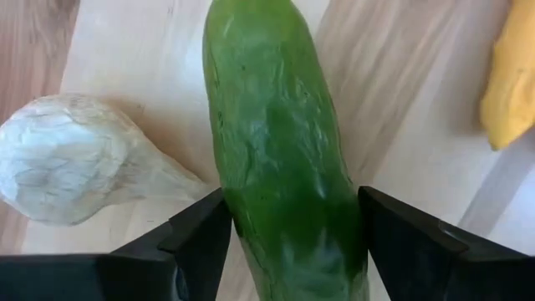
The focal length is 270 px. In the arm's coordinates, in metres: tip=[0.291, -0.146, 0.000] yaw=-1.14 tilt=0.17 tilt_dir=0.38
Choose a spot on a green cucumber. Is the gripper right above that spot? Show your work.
Green cucumber: at (281, 167)
Spot straight below the gripper: (295, 200)
Error right in the picture: about -0.007 m
Error up in the picture: about 0.021 m
Picture right, in the arm's axes = (cos(yaw), sin(yaw)) = (cos(-1.14), sin(-1.14)) = (0.418, -0.909)
Picture up, in the arm's axes = (-sin(yaw), cos(yaw)) = (0.909, 0.418)
Move = error right * picture right + error up * picture up = -0.007 * (0.418, -0.909) + 0.021 * (0.909, 0.418) = (0.016, 0.015) m
Target = tip + move = (0.291, -0.146) + (0.016, 0.015) = (0.307, -0.131) m
Distance to move = sqrt(0.016^2 + 0.015^2) = 0.022 m
Lined up (within 0.02 m)? 0.022 >= 0.02, so no
